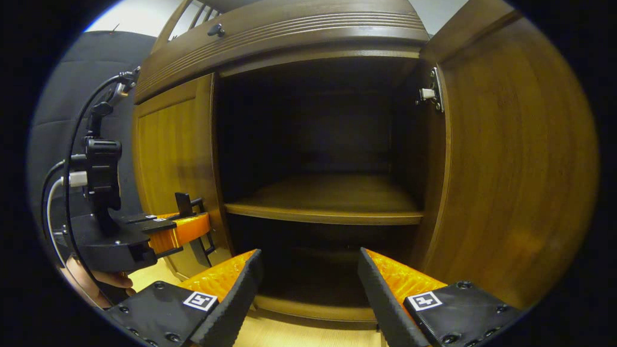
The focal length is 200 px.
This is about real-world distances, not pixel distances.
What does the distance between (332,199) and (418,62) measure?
0.832 feet

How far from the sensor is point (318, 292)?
380mm

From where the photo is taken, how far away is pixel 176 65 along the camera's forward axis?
225 millimetres

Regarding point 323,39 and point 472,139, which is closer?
point 472,139

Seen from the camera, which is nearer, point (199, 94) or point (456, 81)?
point (456, 81)

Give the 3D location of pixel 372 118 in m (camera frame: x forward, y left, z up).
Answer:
(0.474, -0.170, 0.167)

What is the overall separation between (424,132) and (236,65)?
26.8 centimetres

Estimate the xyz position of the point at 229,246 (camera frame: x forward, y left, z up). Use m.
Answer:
(0.258, 0.122, -0.128)

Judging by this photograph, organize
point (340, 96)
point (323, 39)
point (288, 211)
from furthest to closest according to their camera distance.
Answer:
point (340, 96), point (288, 211), point (323, 39)

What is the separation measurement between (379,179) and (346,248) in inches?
12.22

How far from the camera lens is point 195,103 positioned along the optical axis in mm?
222

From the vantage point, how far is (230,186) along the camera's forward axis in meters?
0.276

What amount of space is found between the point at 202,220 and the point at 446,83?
0.342m

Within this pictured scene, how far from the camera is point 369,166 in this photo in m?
0.504

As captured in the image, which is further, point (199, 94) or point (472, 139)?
point (199, 94)

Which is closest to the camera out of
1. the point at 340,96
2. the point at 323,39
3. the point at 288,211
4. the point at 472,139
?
the point at 472,139

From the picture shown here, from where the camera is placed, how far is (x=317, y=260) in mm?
507

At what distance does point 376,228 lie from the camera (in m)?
0.552

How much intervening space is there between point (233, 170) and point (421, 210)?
0.915 ft

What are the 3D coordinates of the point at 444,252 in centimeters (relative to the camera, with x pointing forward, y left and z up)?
(14.1, -13.5, -9.0)

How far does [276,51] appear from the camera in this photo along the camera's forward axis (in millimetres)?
193

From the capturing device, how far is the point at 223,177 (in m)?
0.254

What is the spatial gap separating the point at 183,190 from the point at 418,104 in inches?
14.74
